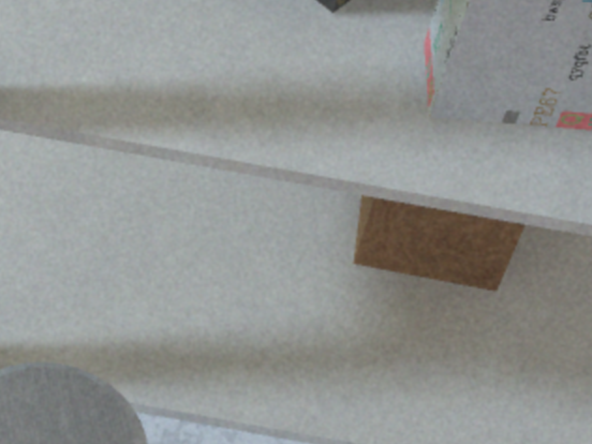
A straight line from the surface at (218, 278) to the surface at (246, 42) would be 13.5 cm long.
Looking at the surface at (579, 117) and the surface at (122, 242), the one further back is the surface at (122, 242).
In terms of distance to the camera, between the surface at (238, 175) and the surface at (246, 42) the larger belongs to the surface at (238, 175).
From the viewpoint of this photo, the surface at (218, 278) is 78.4 cm away.
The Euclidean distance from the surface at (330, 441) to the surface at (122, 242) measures 9.9 cm.
